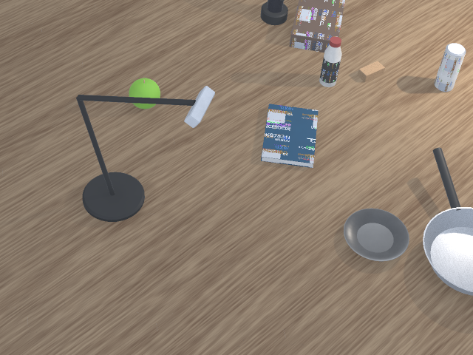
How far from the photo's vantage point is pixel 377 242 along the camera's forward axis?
6.064ft

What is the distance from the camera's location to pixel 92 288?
5.663 ft

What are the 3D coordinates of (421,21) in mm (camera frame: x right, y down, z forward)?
(554, -465, 2403)

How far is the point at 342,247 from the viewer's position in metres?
1.838

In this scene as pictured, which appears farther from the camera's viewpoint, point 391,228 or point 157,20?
point 157,20

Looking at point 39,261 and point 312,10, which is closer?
point 39,261

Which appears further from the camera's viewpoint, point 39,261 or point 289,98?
point 289,98

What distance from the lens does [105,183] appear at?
189.6cm

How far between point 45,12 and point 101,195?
2.402 ft

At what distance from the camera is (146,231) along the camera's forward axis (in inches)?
72.25

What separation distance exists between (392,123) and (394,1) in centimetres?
53.4

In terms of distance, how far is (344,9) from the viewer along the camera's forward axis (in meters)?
2.418

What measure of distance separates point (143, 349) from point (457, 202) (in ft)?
2.648

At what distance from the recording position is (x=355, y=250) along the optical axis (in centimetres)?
181.4

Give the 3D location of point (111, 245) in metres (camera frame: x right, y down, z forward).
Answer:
(-0.281, 0.153, 1.802)

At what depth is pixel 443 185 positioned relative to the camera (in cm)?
192.2

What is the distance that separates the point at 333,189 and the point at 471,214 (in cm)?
32.8
